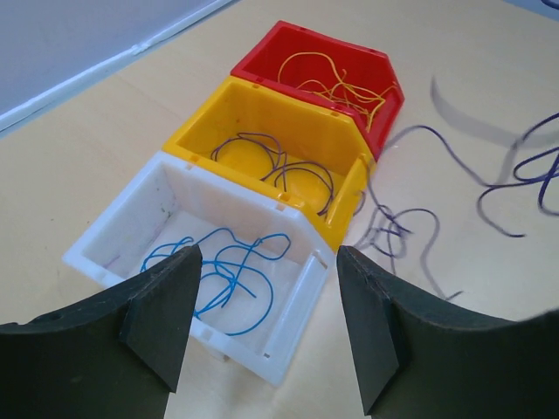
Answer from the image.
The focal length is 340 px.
Q1. Is the yellow bin at (311,133) found to the left or right of the white bin at (173,200) in this wrist-cam image?
A1. right

Q2. With respect to the picture, does the white bin at (173,200) head down or up to reach the yellow bin at (311,133)?
A2. up

